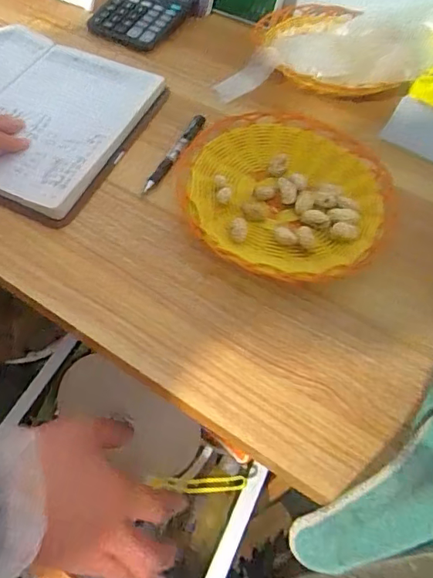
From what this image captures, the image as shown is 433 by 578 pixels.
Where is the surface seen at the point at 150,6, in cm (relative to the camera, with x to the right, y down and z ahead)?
(-9.6, -42.4, 63.9)

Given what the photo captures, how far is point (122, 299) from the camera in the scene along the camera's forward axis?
432 millimetres

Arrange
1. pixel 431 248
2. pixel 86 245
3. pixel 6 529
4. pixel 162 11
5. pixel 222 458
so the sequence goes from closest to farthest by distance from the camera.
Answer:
pixel 6 529 < pixel 86 245 < pixel 431 248 < pixel 222 458 < pixel 162 11

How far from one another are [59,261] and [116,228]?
66 mm

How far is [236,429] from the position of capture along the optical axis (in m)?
0.40

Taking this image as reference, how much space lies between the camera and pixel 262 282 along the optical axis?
0.46 metres

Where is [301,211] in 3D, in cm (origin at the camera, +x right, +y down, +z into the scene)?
(8.2, -8.0, 48.0)

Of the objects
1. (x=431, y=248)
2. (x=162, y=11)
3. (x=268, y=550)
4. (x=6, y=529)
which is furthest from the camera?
(x=268, y=550)

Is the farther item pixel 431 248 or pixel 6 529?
pixel 431 248

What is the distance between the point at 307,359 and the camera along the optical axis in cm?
43.2

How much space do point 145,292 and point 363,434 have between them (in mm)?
202

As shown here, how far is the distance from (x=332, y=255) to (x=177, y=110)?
266 mm

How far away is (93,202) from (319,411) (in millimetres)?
277

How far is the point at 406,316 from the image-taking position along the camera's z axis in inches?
18.31

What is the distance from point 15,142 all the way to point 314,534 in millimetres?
434

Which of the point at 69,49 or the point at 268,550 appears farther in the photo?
the point at 268,550

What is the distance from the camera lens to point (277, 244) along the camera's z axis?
461mm

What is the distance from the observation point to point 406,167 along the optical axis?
1.844 feet

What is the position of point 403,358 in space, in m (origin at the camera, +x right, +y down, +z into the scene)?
(0.152, 0.050, 0.447)

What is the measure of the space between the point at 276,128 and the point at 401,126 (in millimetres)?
146

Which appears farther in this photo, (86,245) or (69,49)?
(69,49)

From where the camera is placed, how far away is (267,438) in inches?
15.56

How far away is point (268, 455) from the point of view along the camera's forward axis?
39.2 cm
